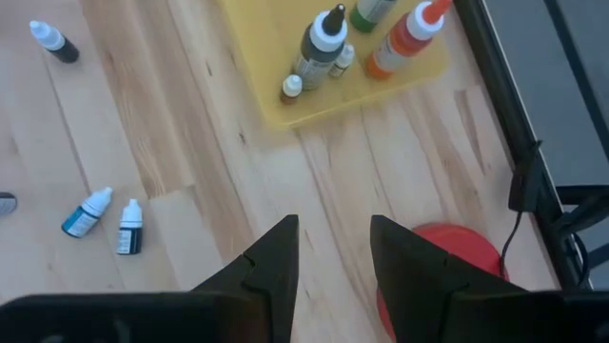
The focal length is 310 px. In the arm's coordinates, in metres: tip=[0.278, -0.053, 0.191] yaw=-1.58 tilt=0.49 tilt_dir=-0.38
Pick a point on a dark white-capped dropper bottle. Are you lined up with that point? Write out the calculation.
Dark white-capped dropper bottle: at (48, 34)
Going straight down, the gripper lands at: (277, 210)
Offset right in the picture: about -0.194 m
Offset up in the picture: about 0.143 m
Picture right, in the arm's axes = (cos(yaw), sin(yaw)) = (cos(-1.58), sin(-1.58)) = (-0.009, -1.000)
Picture up, in the arm's axes = (-sin(yaw), cos(yaw)) = (1.000, -0.009)
Move = offset right * picture right + offset up * picture up = -0.194 * (-0.009, -1.000) + 0.143 * (1.000, -0.009) = (0.145, 0.193) m
Target = tip + move = (0.278, -0.053) + (0.145, 0.193) = (0.423, 0.140) m
Length of the move = sqrt(0.145^2 + 0.193^2) = 0.241 m
Lined up (within 0.02 m)? 0.241 >= 0.02, so no
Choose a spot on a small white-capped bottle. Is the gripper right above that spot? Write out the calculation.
Small white-capped bottle: at (79, 223)
Going straight down, the gripper lands at: (277, 210)
Offset right in the picture: about -0.171 m
Offset up in the picture: about -0.011 m
Picture right, in the arm's axes = (cos(yaw), sin(yaw)) = (cos(-1.58), sin(-1.58)) = (-0.009, -1.000)
Picture up, in the arm's axes = (-sin(yaw), cos(yaw)) = (1.000, -0.009)
Move = offset right * picture right + offset up * picture up = -0.171 * (-0.009, -1.000) + (-0.011) * (1.000, -0.009) = (-0.009, 0.171) m
Target = tip + move = (0.278, -0.053) + (-0.009, 0.171) = (0.269, 0.118) m
Length of the move = sqrt((-0.009)^2 + 0.171^2) = 0.171 m
Lined up (within 0.02 m)? 0.171 >= 0.02, so no
